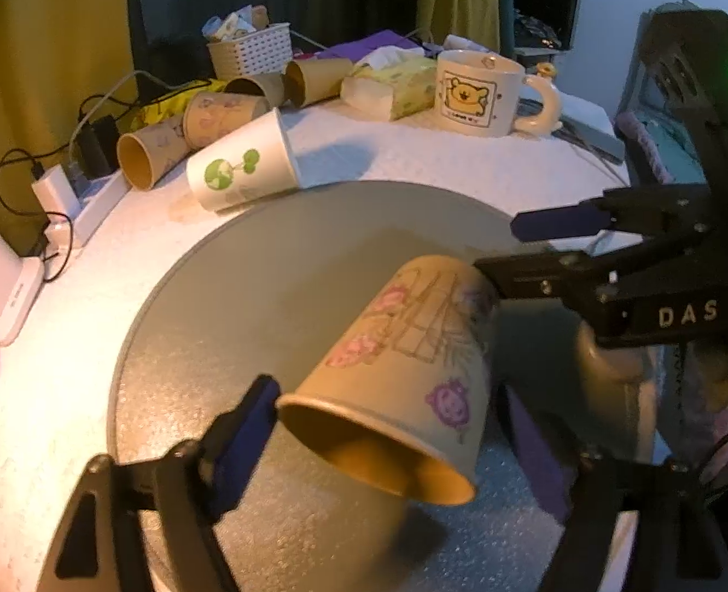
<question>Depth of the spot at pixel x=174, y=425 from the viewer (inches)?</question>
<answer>5.8</answer>
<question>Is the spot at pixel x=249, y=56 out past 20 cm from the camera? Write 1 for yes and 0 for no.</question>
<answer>1</answer>
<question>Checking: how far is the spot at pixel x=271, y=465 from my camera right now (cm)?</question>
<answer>13.5</answer>
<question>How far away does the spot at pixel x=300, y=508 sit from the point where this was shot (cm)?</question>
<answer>12.2</answer>
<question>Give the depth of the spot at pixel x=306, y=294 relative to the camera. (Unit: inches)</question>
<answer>7.7</answer>
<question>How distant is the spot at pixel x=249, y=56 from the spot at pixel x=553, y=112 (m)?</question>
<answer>0.390</answer>
